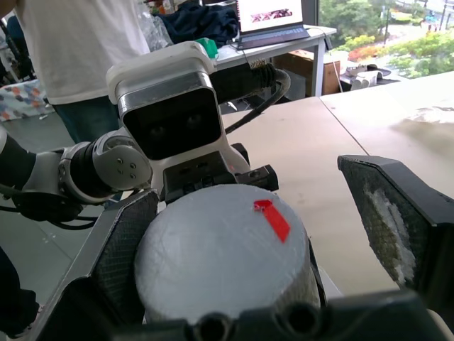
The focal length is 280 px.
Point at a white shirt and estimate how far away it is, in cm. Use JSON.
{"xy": [76, 38], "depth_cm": 88.3}
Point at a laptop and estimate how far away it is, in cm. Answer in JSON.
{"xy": [262, 21], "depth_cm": 136.2}
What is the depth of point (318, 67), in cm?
131.1
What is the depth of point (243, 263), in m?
0.07
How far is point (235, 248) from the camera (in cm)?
7.8
